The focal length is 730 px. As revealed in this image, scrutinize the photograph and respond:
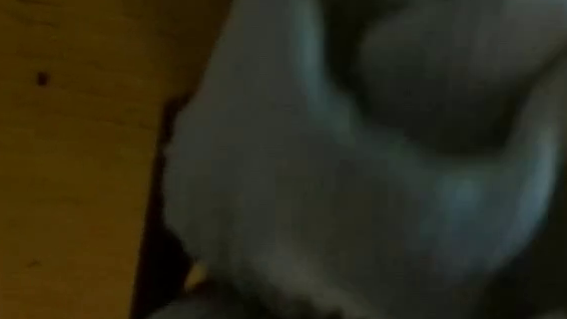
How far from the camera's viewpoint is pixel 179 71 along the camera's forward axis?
25.3 cm

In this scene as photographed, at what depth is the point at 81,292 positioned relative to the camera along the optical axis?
272 mm

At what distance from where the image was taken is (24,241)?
0.888 feet

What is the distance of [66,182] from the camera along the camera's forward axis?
265mm

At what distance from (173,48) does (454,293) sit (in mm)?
160

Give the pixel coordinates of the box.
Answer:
(157, 271)

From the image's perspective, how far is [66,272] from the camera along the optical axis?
0.889 ft

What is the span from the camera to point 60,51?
0.257 m

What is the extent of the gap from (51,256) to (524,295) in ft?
0.636

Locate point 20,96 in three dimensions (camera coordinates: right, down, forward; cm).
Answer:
(-8.6, -2.0, 26.2)

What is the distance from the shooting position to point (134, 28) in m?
0.252

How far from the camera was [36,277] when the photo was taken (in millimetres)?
273

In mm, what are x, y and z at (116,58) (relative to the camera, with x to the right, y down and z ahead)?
(-54, -32, 255)
